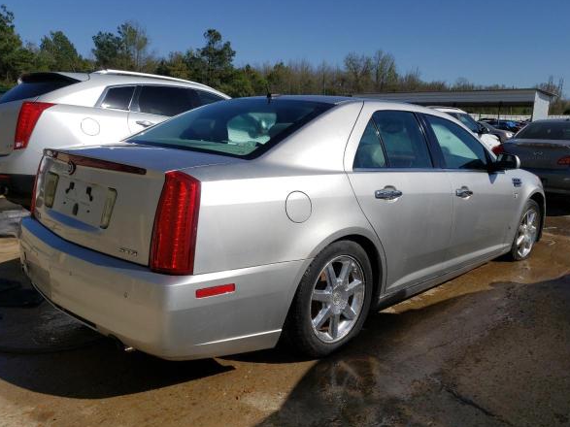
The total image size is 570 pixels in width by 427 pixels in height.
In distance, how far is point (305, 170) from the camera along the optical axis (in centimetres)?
272

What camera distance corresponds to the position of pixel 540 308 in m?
3.92

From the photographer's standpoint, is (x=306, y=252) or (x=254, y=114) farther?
(x=254, y=114)

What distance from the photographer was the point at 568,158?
734 cm

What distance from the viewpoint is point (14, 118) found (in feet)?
16.1

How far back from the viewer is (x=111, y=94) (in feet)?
18.4

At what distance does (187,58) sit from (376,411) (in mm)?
57708

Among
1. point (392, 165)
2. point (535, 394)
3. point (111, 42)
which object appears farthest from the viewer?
point (111, 42)

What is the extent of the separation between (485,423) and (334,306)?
37.7 inches

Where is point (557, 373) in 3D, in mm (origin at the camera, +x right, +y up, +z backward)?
(1568, -918, -2912)

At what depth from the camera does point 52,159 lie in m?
2.90

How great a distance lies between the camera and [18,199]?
4.97m

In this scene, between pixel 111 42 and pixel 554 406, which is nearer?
pixel 554 406

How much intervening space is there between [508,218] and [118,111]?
410 centimetres

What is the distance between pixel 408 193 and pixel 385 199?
26cm

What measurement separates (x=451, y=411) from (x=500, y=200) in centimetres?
238

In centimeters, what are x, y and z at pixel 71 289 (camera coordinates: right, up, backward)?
(-104, -37, -247)

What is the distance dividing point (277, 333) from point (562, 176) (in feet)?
20.8

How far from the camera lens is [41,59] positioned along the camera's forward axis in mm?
58071

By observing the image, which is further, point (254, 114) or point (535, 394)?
point (254, 114)

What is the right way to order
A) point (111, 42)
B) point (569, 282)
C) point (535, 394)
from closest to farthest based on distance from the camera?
1. point (535, 394)
2. point (569, 282)
3. point (111, 42)

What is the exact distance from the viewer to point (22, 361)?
9.39 ft

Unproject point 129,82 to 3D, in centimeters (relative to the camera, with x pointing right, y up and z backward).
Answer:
(-179, 152, -591)
